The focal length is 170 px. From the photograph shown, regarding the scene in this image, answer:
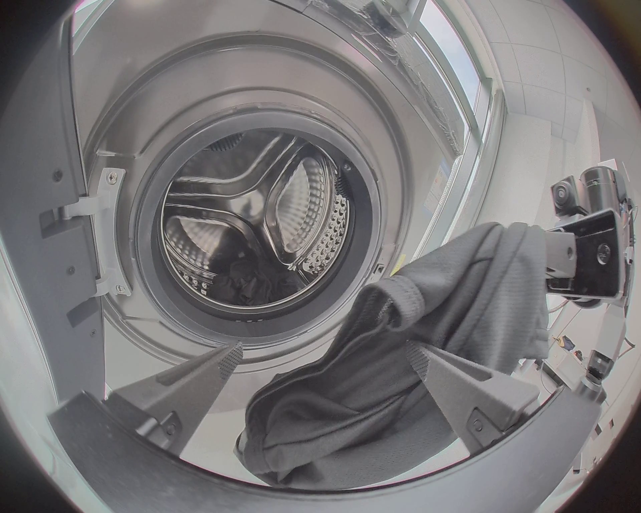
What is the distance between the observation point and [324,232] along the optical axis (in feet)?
1.83

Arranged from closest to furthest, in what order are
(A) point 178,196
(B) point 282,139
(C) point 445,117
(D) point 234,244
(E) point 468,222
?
(C) point 445,117, (A) point 178,196, (B) point 282,139, (D) point 234,244, (E) point 468,222

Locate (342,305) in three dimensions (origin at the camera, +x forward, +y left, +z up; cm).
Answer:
(31.1, -4.2, -9.1)

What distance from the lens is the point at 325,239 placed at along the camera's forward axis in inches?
21.70

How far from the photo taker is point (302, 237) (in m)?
0.56

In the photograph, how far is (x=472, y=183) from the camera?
142.7cm

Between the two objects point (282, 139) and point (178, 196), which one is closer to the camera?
point (178, 196)

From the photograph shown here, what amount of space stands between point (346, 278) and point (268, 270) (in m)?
0.20

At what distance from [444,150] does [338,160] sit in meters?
0.22

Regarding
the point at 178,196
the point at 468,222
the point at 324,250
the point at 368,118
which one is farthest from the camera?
the point at 468,222

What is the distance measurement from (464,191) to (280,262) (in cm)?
205.7

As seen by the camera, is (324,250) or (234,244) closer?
(234,244)

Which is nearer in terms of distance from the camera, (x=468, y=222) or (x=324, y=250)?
(x=324, y=250)

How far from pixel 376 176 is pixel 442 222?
6.182ft

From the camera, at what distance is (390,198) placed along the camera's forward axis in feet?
0.81

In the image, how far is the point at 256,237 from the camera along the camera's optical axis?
1.530 feet

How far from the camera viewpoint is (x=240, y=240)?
453mm

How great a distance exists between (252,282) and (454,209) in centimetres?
206.2

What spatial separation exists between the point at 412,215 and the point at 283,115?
0.850ft

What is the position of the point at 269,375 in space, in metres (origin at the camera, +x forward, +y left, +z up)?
(0.303, 0.102, -0.244)

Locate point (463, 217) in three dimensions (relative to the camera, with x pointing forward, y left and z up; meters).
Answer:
(1.552, -1.585, 0.429)

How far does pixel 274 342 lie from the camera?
0.27 metres

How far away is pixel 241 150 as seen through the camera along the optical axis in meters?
0.35
